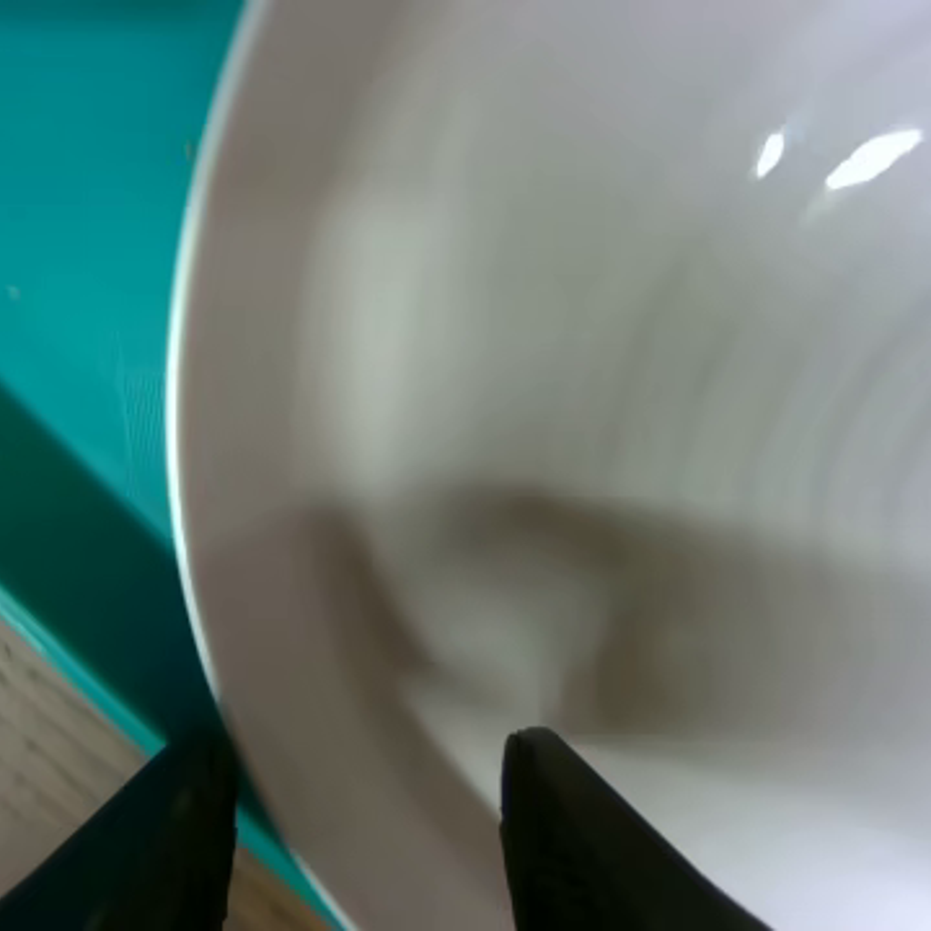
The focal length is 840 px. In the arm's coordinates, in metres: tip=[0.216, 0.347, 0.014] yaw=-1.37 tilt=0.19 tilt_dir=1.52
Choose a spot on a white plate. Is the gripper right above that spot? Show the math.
White plate: pixel (686, 409)
Spot straight below the gripper: (373, 731)
Error right in the image ≈ 0.032 m
Error up in the image ≈ 0.038 m
Image right, in the arm's axes = (cos(yaw), sin(yaw)) = (cos(-1.37), sin(-1.37)) = (0.199, -0.980)
Image up, in the arm's axes = (-sin(yaw), cos(yaw)) = (0.980, 0.199)
Move = error right · image right + error up · image up = 0.032 · (0.199, -0.980) + 0.038 · (0.980, 0.199) = (0.044, -0.024) m
Goal = tip + move = (0.216, 0.347) + (0.044, -0.024) = (0.260, 0.323) m
Length of the move = √(0.044² + (-0.024)²) = 0.050 m
Lined up (within 0.02 m)? 0.050 ≥ 0.02, so no
